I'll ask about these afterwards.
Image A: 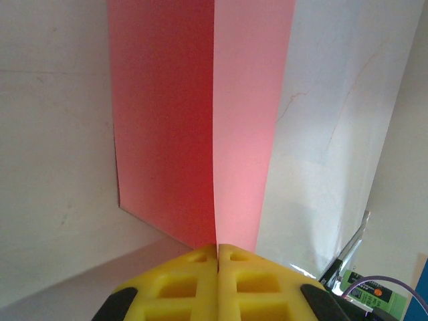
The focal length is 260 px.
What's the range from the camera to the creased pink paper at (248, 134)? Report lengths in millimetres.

135 mm

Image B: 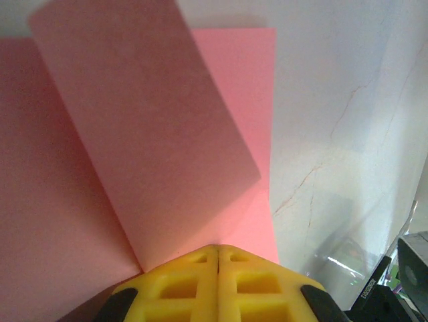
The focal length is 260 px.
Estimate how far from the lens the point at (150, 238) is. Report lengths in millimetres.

71 mm

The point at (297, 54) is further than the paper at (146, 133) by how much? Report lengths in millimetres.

35 mm

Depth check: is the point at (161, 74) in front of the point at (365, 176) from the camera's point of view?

Yes

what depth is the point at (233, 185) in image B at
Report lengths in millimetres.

91 mm

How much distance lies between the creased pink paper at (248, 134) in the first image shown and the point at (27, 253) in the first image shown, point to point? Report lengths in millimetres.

102 mm

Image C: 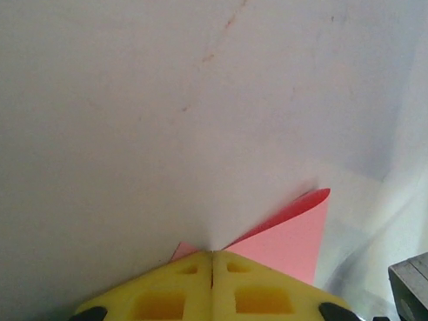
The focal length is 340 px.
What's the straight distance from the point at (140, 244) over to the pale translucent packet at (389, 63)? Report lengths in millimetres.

140 mm

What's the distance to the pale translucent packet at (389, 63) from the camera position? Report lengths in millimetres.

155 mm

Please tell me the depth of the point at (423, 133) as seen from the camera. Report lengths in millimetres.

247 mm

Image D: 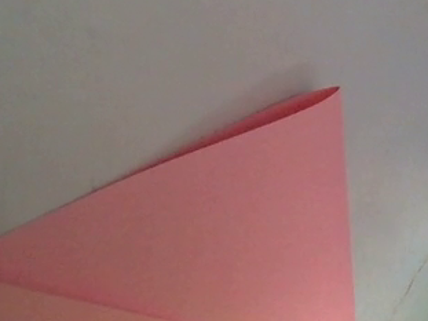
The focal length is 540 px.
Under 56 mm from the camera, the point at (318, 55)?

No

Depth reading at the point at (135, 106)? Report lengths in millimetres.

66 mm

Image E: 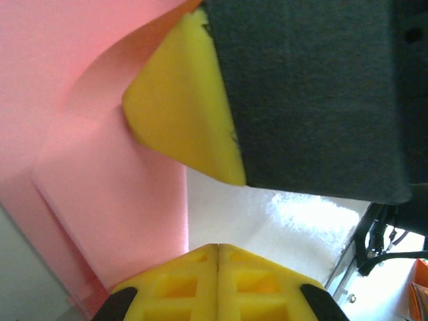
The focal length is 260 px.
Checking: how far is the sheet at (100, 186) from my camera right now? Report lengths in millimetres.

65 mm

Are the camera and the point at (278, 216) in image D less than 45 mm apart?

No

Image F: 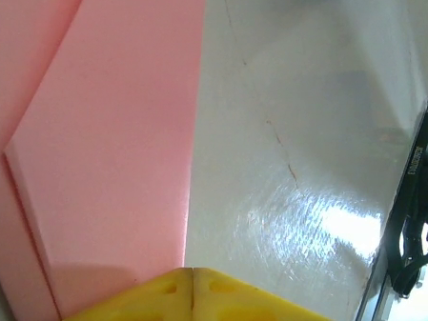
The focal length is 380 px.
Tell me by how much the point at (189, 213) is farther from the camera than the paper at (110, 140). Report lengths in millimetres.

24 mm

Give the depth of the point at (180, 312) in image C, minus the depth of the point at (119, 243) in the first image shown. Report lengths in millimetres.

-28 mm

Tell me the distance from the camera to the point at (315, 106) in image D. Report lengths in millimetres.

90 mm

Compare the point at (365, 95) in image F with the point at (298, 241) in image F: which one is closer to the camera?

The point at (298, 241) in image F

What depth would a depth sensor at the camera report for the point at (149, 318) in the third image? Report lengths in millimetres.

71 mm

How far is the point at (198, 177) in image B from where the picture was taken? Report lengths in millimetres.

78 mm

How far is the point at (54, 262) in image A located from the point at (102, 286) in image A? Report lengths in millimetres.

25 mm

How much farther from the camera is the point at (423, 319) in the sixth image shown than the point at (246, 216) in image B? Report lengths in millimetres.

316 mm

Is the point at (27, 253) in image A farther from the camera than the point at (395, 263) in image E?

No

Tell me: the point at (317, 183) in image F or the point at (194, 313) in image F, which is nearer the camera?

The point at (194, 313) in image F

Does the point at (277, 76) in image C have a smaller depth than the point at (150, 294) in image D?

No

